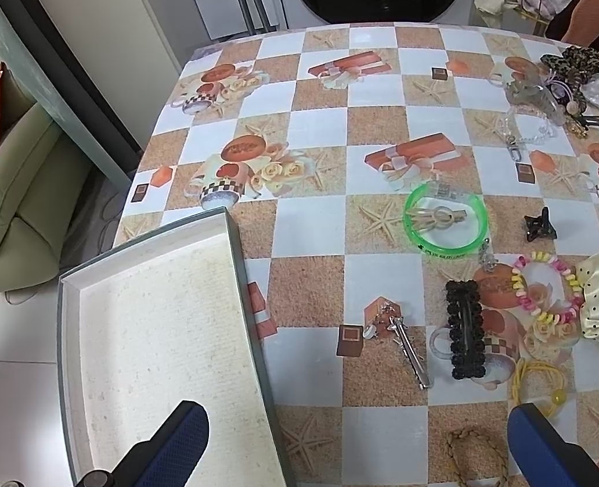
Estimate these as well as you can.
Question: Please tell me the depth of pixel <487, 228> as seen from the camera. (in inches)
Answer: 11.0 in

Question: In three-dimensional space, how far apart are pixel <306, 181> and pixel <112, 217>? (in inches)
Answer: 42.8 in

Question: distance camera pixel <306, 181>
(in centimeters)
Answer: 36.0 cm

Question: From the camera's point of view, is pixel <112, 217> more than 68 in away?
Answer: Nope

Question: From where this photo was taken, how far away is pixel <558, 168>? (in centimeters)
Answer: 31.2 cm

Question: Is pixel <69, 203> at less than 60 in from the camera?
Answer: Yep

